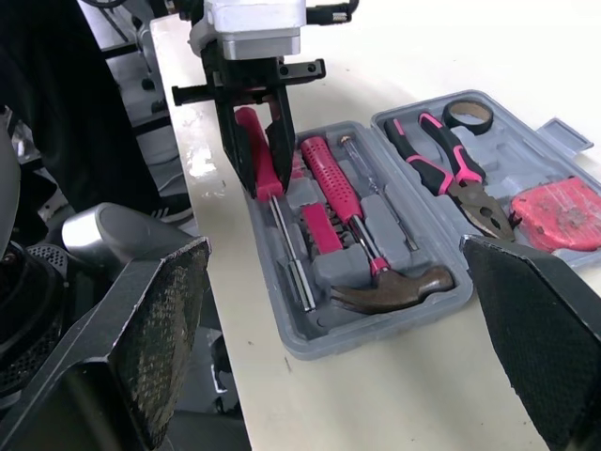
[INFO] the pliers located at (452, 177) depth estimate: 10.8 inches
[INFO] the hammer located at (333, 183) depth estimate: 11.3 inches
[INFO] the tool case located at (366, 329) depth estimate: 8.3 inches
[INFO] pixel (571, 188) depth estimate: 10.1 inches
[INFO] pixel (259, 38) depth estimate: 7.2 inches
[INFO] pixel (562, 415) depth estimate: 2.5 inches
